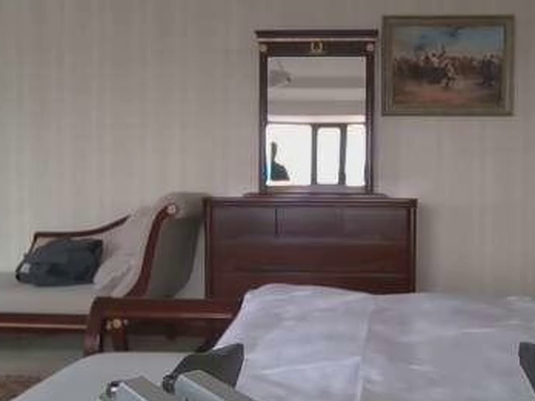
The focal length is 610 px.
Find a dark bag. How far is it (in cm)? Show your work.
Pixel: (68, 261)
Edge pixels: (22, 261), (99, 261)
Span in the image = 99 - 22 = 77 px
True span: about 40.8 cm
Distance from the camera = focal length * true span / span in the image = 610 * 40.8 / 77 = 323.2 cm
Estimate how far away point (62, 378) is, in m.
1.505
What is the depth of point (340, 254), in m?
3.283
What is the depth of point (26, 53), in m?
3.752
